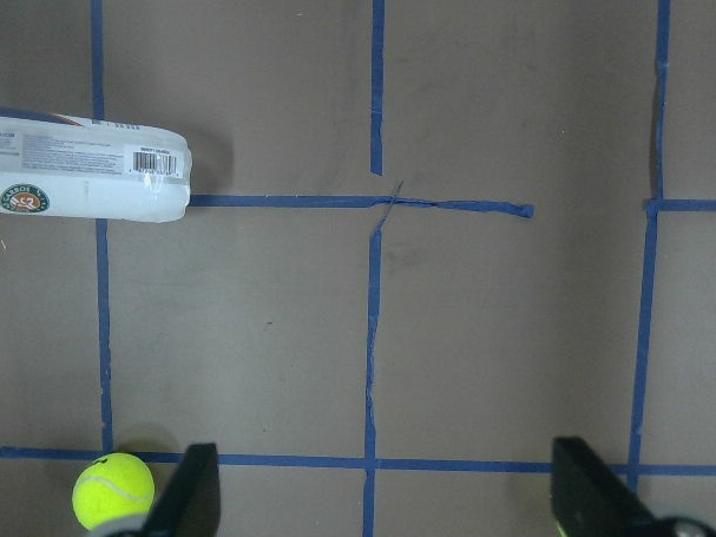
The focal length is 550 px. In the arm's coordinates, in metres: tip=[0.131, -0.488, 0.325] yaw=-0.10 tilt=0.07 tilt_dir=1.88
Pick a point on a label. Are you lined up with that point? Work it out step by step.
Label: at (23, 197)
Where the gripper would land: (369, 307)
Offset right in the image ≈ -0.253 m
Offset up in the image ≈ 0.097 m
Image right, in the arm's axes = (cos(yaw), sin(yaw)) = (cos(-0.10), sin(-0.10)) = (0.995, -0.100)
Image up, in the arm's axes = (-sin(yaw), cos(yaw)) = (0.100, 0.995)
Move = offset right × image right + offset up × image up = -0.253 × (0.995, -0.100) + 0.097 × (0.100, 0.995) = (-0.242, 0.122) m
Target = tip + move = (0.131, -0.488) + (-0.242, 0.122) = (-0.111, -0.366) m
Length of the move = √((-0.242)² + 0.122²) = 0.271 m
Lined up (within 0.02 m)? 0.271 ≥ 0.02, so no
